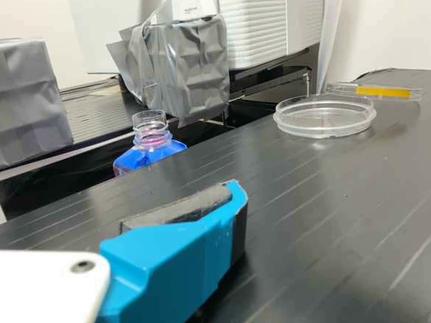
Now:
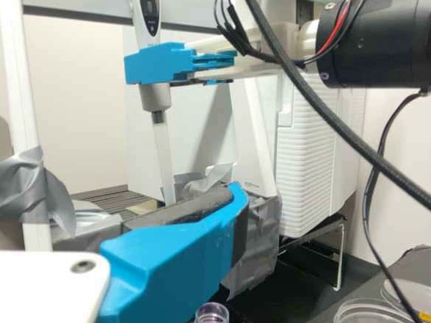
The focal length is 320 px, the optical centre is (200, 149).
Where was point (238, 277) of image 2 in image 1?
[187, 103]
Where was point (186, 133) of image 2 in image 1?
out of view
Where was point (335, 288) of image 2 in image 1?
hidden
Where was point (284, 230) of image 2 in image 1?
[234, 63]
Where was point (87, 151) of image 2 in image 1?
hidden
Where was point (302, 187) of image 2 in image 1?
[247, 10]
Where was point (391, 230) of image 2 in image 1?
[357, 75]
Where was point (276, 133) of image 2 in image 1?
out of view
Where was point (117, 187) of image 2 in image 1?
[84, 84]
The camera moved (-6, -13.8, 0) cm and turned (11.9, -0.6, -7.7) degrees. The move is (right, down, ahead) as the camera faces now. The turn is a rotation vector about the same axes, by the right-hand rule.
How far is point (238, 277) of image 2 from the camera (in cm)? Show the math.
Match in image 1: (187, 103)
Lens distortion: small
Corrected for the turn = (187, 103) rotated by (-11.9, 0.6, 7.7) degrees = (192, 169)
Disparity in y = 169 - 277 = -108 px
Pixels from centre = 169 - 149 = 20 px
Depth = (focal length * move down - pixels from centre * move ahead) / disparity = (320 * (-13.8) - 20 * 0) / (-108) = (-4416 - 0) / (-108) = -4416 / (-108) = 40.9 cm
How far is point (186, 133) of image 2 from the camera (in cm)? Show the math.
Match in image 1: out of view, so can't triangulate
Depth: about 57.0 cm
